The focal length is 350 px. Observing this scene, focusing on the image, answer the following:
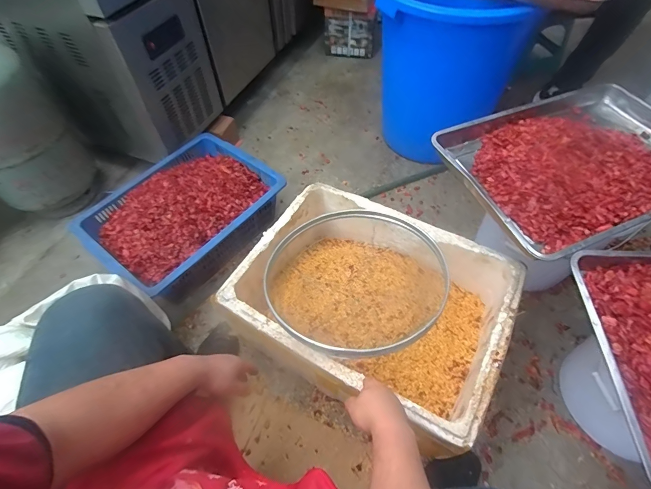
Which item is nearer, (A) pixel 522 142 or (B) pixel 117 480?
(B) pixel 117 480

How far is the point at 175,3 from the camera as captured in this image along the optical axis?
1.052m

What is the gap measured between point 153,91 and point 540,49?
6.055ft

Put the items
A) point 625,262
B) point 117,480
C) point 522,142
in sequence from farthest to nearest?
point 522,142
point 625,262
point 117,480

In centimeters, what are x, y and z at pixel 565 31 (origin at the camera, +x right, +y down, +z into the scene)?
(116.3, -103.0, 170.3)

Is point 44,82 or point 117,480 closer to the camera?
point 117,480

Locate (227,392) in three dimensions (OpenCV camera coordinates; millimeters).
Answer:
(-171, 257, 612)

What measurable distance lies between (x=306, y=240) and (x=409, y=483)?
77.9 cm

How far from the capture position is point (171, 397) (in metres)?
0.493

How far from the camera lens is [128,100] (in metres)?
1.154

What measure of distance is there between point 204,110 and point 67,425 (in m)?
1.178

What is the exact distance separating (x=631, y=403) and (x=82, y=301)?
0.828 meters

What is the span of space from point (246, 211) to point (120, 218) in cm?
40.0

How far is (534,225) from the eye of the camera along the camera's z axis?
72.5 cm

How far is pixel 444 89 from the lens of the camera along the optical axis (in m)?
1.348

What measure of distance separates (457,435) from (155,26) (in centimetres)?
126.0

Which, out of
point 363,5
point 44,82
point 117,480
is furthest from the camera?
point 363,5

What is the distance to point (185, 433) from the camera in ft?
1.691

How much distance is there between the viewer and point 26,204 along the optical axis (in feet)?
3.905

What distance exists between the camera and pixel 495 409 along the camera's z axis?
88.9cm

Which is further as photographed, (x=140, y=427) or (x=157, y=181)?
(x=157, y=181)

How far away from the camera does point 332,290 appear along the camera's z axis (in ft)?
2.883

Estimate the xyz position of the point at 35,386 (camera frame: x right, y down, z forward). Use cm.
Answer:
(-39.2, 19.2, 47.6)
